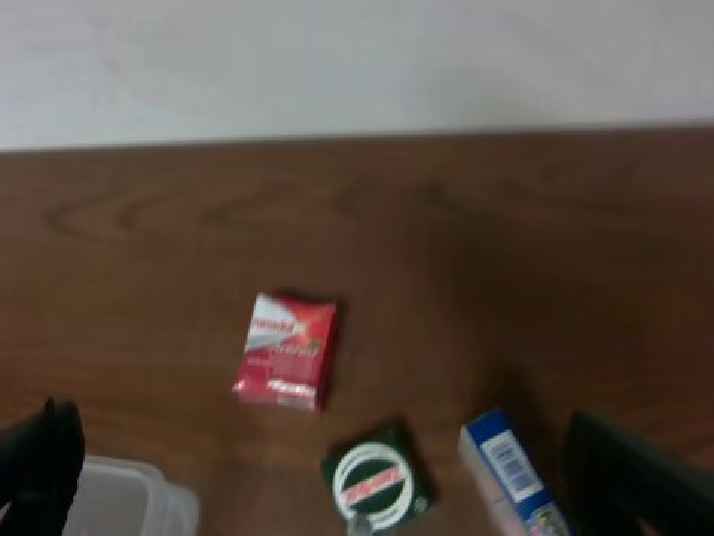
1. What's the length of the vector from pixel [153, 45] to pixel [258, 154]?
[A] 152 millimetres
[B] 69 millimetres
A
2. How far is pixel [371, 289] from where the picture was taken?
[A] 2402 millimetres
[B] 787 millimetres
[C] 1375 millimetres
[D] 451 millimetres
D
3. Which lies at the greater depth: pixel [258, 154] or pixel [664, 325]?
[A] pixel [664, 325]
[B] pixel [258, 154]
B
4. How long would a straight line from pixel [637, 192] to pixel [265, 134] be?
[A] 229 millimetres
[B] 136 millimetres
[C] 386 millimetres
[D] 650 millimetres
C
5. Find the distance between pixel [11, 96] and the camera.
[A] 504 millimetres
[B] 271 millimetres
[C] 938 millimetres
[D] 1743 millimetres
A
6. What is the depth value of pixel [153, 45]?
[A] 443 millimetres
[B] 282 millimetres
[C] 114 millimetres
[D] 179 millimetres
A
